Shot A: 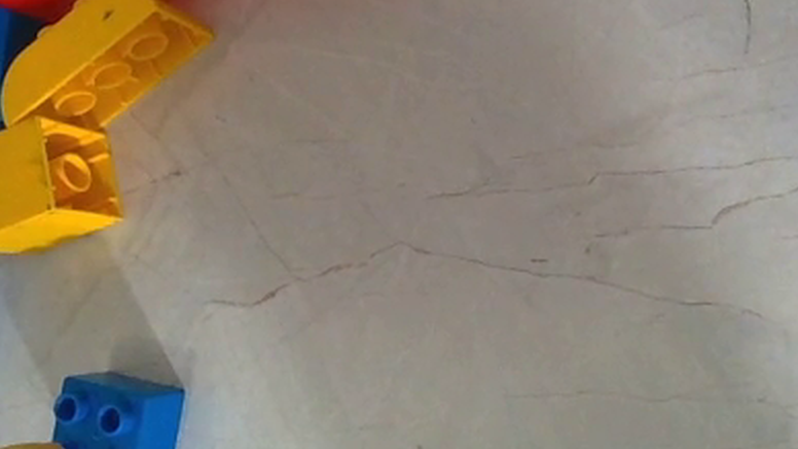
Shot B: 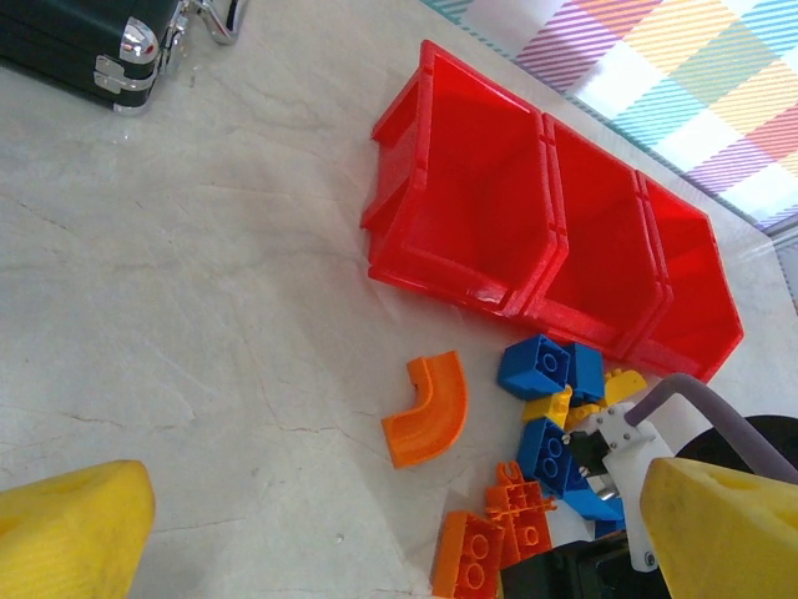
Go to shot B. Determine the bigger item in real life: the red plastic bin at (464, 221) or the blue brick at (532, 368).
red plastic bin

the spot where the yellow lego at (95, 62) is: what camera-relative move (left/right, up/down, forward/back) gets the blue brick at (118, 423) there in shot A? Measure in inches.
0.5 left, then 4.3 up, then 0.6 forward

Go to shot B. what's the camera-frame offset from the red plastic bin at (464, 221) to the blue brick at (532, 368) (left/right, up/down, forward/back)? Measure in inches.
1.4 right, then 4.6 down, then 3.2 back

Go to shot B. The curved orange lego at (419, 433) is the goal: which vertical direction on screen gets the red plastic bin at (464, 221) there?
down

